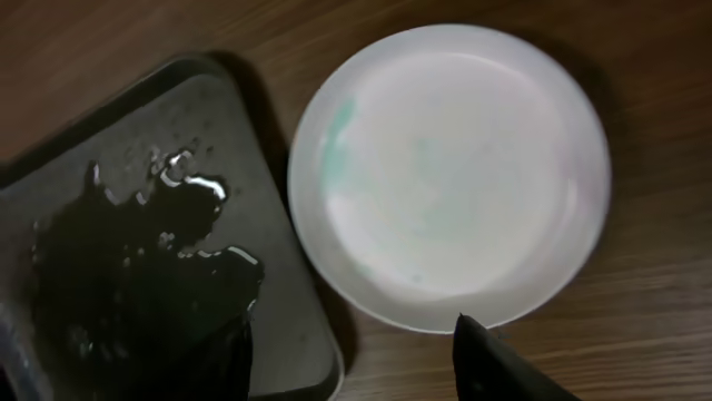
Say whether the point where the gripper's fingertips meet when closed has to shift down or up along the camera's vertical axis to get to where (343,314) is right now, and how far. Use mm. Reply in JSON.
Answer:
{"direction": "down", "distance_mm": 55}

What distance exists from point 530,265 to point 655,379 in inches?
4.11

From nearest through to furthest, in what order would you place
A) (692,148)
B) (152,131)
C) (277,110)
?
1. (692,148)
2. (277,110)
3. (152,131)

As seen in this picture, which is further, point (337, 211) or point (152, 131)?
point (152, 131)

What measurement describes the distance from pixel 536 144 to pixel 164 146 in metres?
0.286

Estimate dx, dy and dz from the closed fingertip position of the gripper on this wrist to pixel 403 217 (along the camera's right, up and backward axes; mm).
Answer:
(35, 22, -158)

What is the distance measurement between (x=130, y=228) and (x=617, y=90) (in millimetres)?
389

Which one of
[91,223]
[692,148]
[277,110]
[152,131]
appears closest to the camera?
[692,148]

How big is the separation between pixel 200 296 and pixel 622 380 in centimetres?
32.1

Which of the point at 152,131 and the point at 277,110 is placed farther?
the point at 152,131

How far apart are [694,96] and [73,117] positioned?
18.21 inches

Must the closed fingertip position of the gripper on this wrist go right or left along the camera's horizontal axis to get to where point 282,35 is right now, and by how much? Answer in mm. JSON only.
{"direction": "left", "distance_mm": 51}

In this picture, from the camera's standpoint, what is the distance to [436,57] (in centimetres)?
22.3

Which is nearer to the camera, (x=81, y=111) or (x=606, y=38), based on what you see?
(x=606, y=38)

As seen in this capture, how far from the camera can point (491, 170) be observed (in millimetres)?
233

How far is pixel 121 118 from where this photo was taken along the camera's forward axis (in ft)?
1.029

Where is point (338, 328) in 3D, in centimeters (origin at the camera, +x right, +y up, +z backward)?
(-1.1, -10.1, -28.2)

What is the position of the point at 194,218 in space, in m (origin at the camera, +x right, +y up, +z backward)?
(-0.135, -0.017, -0.307)

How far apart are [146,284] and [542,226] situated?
33.5 cm

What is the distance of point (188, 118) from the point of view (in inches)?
11.55

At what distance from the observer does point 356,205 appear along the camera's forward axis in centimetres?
26.3

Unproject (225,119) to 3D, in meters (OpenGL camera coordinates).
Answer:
(-0.100, 0.062, -0.284)

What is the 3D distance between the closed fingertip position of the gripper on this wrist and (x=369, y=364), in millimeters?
207

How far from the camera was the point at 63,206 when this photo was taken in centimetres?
35.0

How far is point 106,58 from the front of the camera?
311 millimetres

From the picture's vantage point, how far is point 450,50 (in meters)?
0.218

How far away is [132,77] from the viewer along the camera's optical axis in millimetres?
305
